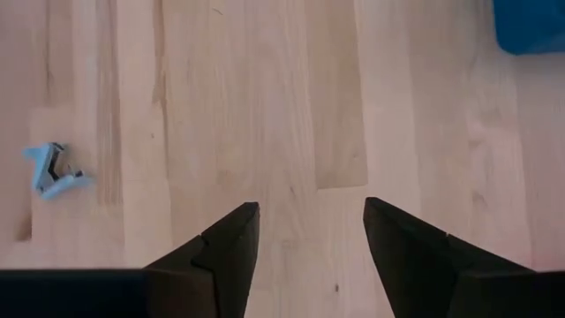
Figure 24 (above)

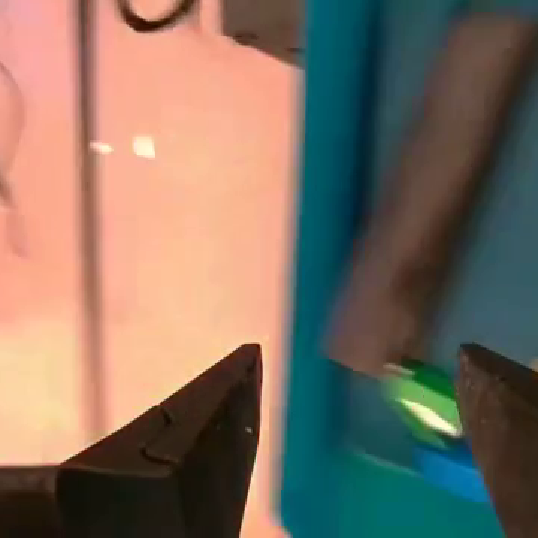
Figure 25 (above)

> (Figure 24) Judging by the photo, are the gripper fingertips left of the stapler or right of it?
right
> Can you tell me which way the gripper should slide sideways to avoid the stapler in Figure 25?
left
